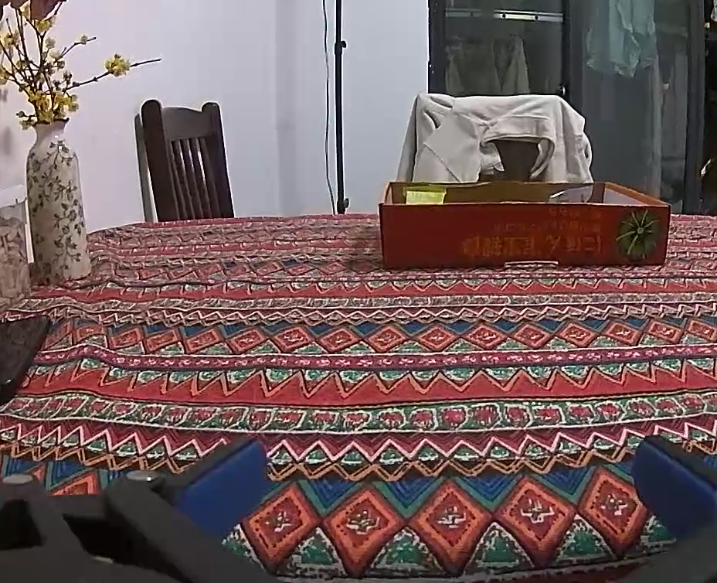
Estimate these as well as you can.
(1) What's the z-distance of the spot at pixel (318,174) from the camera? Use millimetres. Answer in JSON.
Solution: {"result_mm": 2204}
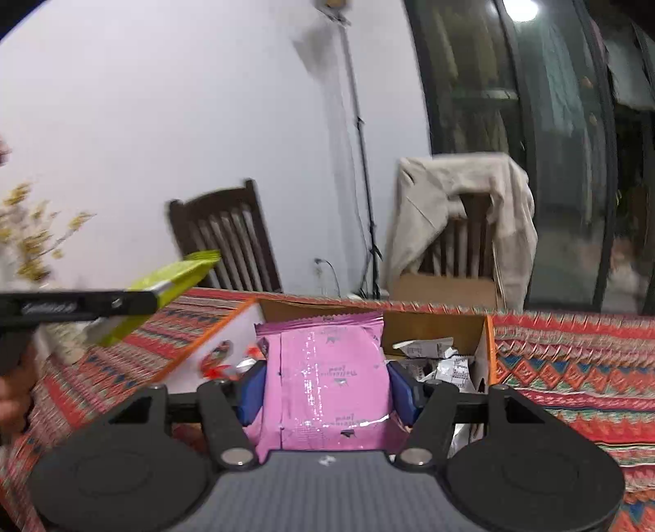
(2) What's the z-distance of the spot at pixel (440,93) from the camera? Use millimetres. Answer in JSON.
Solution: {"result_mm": 1416}
